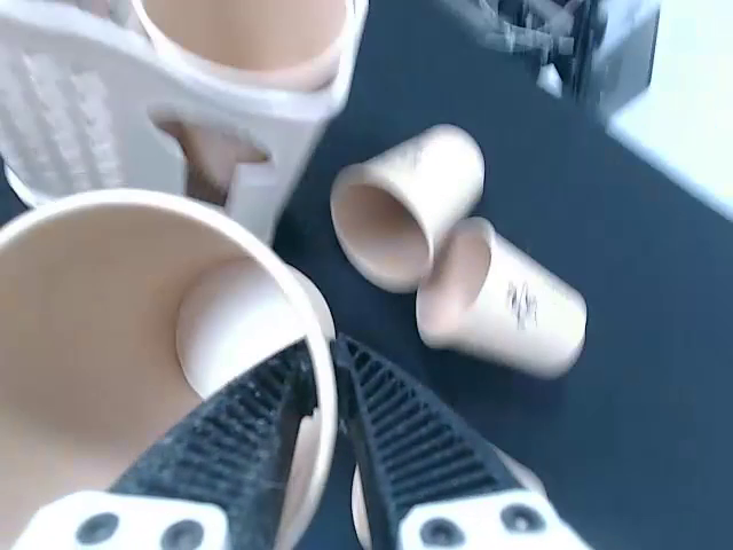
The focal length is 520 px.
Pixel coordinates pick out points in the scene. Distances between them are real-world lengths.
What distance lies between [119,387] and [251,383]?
8.1 cm

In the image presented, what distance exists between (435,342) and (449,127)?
7.05 inches

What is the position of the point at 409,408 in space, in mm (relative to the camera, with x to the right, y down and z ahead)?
(10, 28, 104)

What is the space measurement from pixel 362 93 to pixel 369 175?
136 mm

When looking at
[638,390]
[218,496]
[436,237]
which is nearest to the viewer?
[218,496]

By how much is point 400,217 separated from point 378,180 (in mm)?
66

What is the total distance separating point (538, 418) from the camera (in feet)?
1.154

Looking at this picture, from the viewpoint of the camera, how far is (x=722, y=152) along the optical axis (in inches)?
34.74

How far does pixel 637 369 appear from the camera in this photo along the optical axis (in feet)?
1.308

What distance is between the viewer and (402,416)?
0.102 meters

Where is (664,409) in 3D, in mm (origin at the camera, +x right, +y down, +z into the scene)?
(231, 107, 395)

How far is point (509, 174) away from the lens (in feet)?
1.381

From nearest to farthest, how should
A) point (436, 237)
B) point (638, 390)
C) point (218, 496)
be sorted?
1. point (218, 496)
2. point (436, 237)
3. point (638, 390)

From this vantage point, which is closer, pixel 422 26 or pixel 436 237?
pixel 436 237

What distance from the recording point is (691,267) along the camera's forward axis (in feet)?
1.506

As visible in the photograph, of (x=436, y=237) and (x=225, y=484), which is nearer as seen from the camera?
(x=225, y=484)

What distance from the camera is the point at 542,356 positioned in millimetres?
311

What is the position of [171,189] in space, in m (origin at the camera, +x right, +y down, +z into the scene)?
(-0.087, -0.036, 0.241)

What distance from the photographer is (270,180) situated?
0.224m

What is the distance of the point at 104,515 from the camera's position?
0.075 metres

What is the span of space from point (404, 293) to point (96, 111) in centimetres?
21.5

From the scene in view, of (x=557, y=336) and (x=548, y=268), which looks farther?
(x=548, y=268)

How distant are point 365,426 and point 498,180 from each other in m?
0.347
